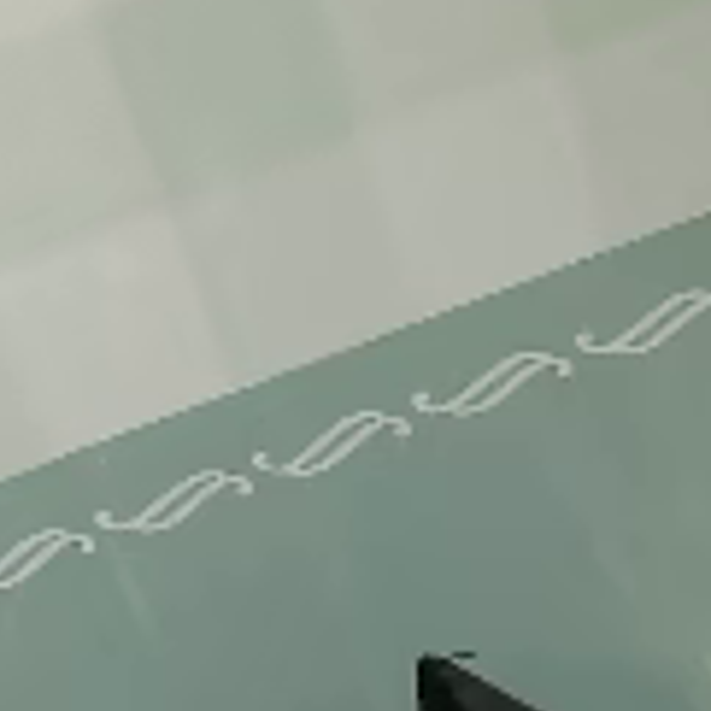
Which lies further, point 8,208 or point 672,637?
point 672,637

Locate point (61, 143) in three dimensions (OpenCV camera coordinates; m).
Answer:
(-0.055, -0.040, 0.266)

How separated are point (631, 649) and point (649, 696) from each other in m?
0.013

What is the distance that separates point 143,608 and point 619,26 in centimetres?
15.0

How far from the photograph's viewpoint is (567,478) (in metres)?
0.303

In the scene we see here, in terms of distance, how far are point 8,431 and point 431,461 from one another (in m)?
0.088

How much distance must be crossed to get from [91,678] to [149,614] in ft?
0.066

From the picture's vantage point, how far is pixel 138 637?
298 mm

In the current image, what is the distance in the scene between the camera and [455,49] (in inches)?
10.78

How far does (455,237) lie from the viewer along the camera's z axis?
0.934ft

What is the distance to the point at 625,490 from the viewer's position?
0.306 meters

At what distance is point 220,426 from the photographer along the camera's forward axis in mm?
287

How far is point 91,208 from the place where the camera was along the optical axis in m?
0.271

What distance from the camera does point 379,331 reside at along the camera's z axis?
0.288 meters

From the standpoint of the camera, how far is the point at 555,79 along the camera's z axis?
0.915 feet

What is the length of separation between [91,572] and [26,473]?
0.086 feet

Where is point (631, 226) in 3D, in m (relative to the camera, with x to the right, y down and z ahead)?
(0.054, -0.025, 0.290)

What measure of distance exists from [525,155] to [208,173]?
6.1 centimetres

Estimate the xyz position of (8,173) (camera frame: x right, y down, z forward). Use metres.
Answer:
(-0.065, -0.035, 0.266)
